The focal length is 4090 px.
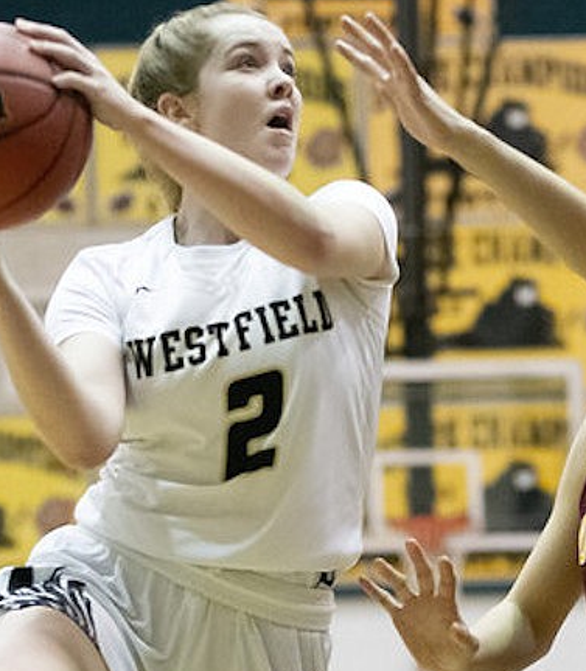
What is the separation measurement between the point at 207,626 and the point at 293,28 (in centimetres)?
719

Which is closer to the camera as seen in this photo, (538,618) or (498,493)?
(538,618)

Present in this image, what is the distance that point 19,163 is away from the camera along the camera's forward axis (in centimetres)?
609

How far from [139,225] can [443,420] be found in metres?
1.23

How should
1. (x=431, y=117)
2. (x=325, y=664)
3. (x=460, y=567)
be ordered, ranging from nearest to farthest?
(x=431, y=117)
(x=325, y=664)
(x=460, y=567)

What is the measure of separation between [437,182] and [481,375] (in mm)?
720

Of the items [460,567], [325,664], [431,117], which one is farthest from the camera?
[460,567]

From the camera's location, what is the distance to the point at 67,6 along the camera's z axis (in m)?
13.7

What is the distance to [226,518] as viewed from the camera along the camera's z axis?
6.65 meters

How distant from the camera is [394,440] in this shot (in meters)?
13.3

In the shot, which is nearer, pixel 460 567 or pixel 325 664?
pixel 325 664

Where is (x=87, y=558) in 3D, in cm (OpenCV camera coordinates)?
(-34, 37, 676)

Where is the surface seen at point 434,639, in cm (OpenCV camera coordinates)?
(24, 51, 686)

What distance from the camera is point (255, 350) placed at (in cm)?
667

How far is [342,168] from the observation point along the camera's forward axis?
1361 centimetres

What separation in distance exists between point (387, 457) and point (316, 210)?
23.0 ft

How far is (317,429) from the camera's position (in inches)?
264

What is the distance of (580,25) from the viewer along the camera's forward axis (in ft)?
44.9

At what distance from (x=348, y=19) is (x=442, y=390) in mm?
7277

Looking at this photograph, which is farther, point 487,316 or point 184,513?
point 487,316

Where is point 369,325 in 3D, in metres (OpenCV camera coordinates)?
(0.13, -0.02, 6.96)

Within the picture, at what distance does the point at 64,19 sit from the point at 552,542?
687 cm

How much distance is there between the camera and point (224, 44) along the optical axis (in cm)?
699
